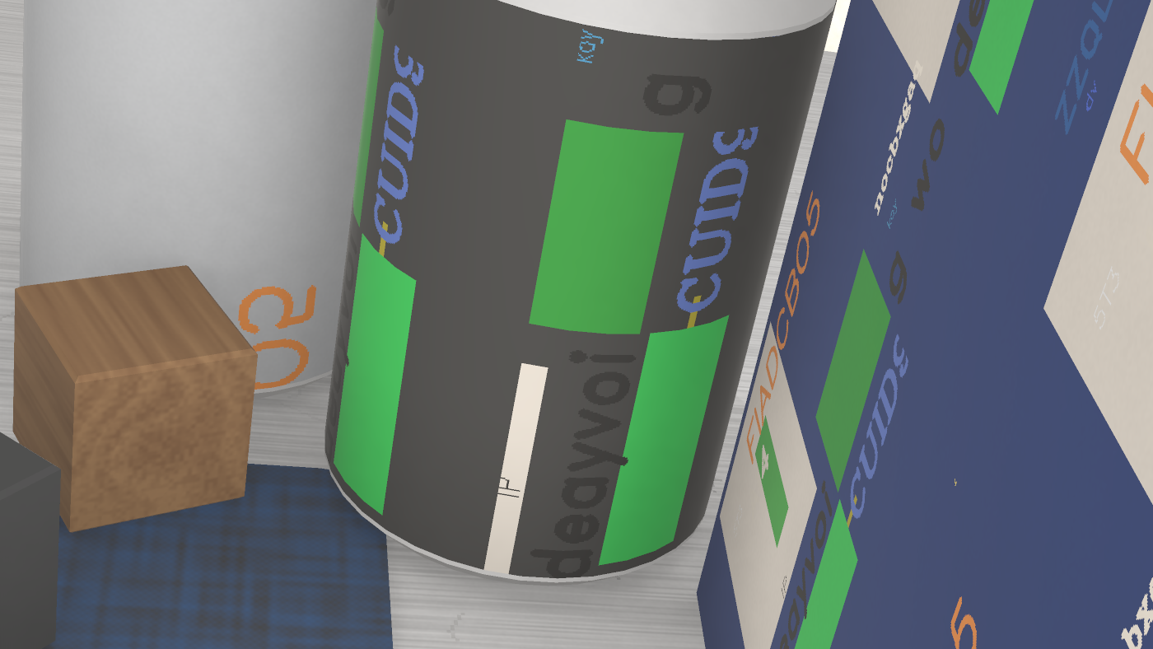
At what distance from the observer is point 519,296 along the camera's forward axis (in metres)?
0.28

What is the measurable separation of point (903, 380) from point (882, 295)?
0.66 inches

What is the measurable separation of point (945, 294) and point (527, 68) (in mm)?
83

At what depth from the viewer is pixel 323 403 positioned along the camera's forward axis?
349 mm

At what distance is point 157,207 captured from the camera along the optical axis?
0.32 m

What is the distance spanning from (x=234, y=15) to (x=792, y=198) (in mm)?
212

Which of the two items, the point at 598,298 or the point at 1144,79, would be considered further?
the point at 598,298

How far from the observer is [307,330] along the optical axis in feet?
1.11

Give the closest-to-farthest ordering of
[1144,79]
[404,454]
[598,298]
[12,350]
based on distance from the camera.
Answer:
[1144,79]
[598,298]
[404,454]
[12,350]

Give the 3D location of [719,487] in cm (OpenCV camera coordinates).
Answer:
(2.8, 3.2, 34.7)

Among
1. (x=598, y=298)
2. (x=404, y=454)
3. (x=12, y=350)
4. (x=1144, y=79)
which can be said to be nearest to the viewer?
(x=1144, y=79)

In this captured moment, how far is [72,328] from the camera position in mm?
295

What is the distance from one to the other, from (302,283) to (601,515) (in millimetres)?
78

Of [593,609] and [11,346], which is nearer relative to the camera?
[593,609]

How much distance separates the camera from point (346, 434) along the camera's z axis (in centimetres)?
30.9

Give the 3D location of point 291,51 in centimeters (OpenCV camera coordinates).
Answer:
(-5.0, -4.8, 30.6)

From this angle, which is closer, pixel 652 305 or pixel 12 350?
pixel 652 305

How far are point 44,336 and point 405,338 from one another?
0.202 ft

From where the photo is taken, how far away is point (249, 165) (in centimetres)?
31.4

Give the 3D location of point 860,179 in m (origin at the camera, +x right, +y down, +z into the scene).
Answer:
(0.039, -0.020, 0.242)

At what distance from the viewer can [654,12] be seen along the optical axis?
9.97 inches

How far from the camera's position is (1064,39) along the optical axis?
175mm

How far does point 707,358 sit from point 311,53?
0.09m
